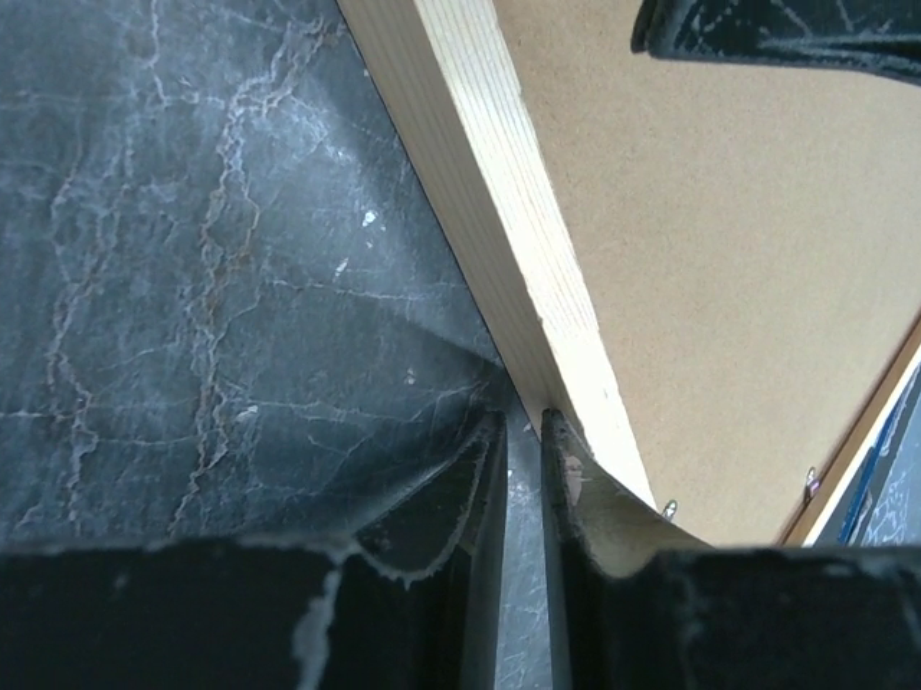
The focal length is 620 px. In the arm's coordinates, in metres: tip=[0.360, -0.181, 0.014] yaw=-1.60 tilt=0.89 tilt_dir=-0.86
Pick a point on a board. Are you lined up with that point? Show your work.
Board: pixel (708, 216)
Where the gripper would land if it went straight down: (509, 418)
Offset right in the image ≈ 0.077 m
Offset up in the image ≈ 0.042 m
Image right, in the arm's axes = (cos(yaw), sin(yaw)) = (cos(-1.60), sin(-1.60)) = (-0.029, -1.000)
Image up, in the arm's axes = (-sin(yaw), cos(yaw)) = (1.000, -0.029)
Move = offset right · image right + offset up · image up = 0.077 · (-0.029, -1.000) + 0.042 · (1.000, -0.029) = (0.040, -0.078) m
Goal = tip + move = (0.360, -0.181) + (0.040, -0.078) = (0.400, -0.259) m
Distance to move = √(0.040² + (-0.078)²) = 0.088 m
Lined up (within 0.02 m)? 0.088 ≥ 0.02, so no
